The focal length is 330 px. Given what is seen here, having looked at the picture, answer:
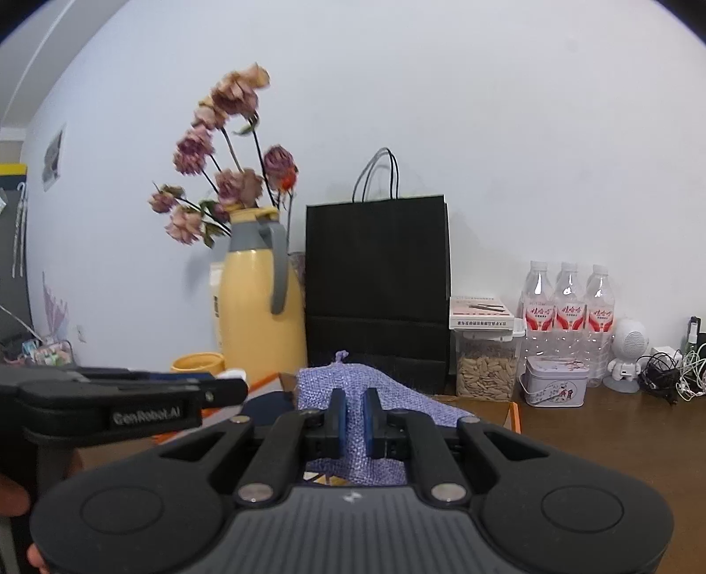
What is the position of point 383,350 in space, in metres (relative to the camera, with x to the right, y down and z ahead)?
(0.050, 0.055, 0.555)

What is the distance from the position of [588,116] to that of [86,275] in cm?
177.6

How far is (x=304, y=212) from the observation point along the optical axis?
0.678m

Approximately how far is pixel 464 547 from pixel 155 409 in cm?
12.2

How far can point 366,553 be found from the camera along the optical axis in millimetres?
41

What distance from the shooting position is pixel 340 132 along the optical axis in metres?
0.612

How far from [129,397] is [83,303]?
155.6cm

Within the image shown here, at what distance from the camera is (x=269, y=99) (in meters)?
0.647

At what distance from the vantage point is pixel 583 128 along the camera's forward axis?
438 millimetres

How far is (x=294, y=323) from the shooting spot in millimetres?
495

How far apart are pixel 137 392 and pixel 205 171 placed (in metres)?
0.823

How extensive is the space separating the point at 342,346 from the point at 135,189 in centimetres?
91.3

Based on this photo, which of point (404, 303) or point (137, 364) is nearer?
point (404, 303)

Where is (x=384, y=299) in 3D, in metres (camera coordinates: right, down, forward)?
(0.050, -0.032, 0.542)

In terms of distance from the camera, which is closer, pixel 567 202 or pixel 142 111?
pixel 567 202

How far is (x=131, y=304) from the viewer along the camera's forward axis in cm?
96.5

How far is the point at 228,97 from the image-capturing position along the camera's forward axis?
348 mm

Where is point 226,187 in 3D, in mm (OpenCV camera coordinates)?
(-209, -214, 479)

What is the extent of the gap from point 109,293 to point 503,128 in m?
1.364

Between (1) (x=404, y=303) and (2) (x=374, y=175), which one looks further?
(2) (x=374, y=175)

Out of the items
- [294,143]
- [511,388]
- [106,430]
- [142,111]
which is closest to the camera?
[106,430]

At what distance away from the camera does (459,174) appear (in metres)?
0.554

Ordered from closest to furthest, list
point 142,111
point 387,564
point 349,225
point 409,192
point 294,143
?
point 387,564 < point 349,225 < point 409,192 < point 294,143 < point 142,111
